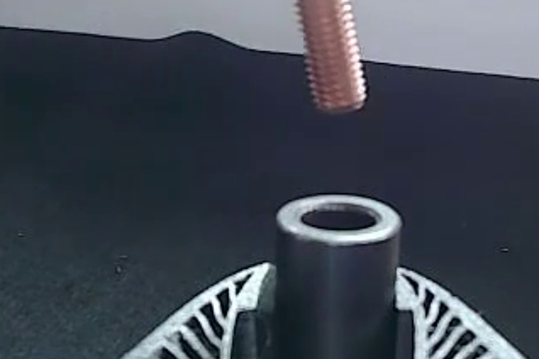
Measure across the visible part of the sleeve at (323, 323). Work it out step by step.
Real span ≈ 1.9 cm
Opposite edges: (275, 321), (395, 327)
Span in pixels = sqrt((395 - 275)^2 + (327 - 321)^2) = 120 px
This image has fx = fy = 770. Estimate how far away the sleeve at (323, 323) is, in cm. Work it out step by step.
Distance from the camera = focal length * real span / span in pixels = 770 * 1.9 / 120 = 12.2 cm
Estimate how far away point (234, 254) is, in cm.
35.0
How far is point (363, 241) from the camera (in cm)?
11.7
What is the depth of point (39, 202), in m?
0.394
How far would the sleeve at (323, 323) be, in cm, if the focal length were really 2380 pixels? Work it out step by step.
Distance from the camera = focal length * real span / span in pixels = 2380 * 1.9 / 120 = 37.7 cm
